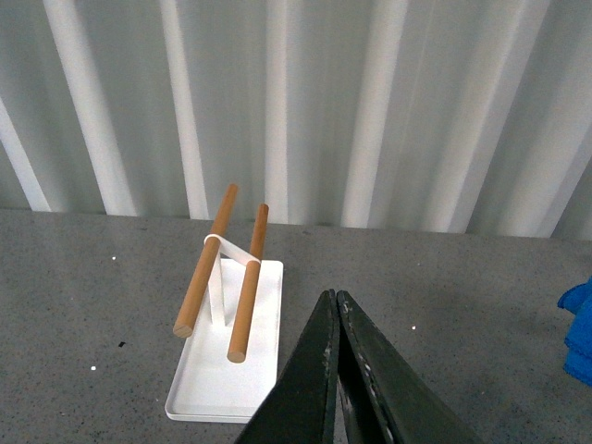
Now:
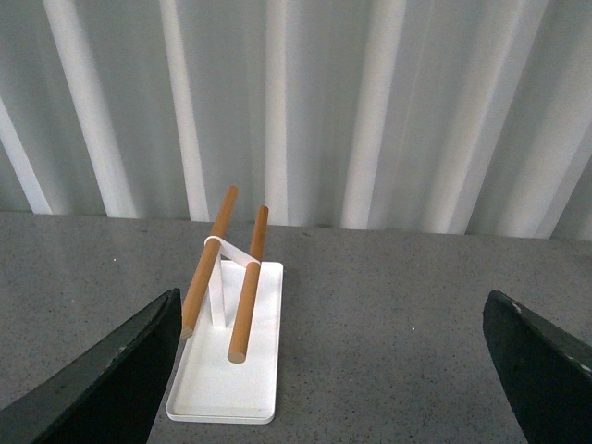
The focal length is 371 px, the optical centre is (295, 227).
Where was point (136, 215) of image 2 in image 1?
[135, 212]
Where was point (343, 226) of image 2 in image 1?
[343, 224]
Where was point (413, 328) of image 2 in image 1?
[413, 327]
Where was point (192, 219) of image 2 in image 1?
[192, 217]
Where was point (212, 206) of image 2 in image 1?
[211, 204]
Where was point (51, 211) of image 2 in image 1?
[50, 209]
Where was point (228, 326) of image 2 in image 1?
[227, 324]
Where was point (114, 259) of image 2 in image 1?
[113, 257]
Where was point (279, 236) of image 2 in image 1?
[279, 234]
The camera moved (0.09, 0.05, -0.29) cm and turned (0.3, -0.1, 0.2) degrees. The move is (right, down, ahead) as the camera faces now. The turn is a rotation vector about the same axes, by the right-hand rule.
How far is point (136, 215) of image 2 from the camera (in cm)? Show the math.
In image 1: (135, 212)
Lens distortion: small
Without the rotation = (135, 212) rotated by (-0.3, 0.1, -0.2) degrees = (136, 215)
Shift in x = 136 − 136 = 0 px, too small to triangulate
Depth by eye ≈ 67.8 cm
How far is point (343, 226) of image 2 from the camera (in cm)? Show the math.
In image 1: (343, 224)
Lens distortion: small
Without the rotation = (343, 224) rotated by (-0.3, 0.1, -0.2) degrees = (344, 226)
Shift in x = 344 − 343 = 1 px, too small to triangulate
Depth by eye ≈ 70.1 cm
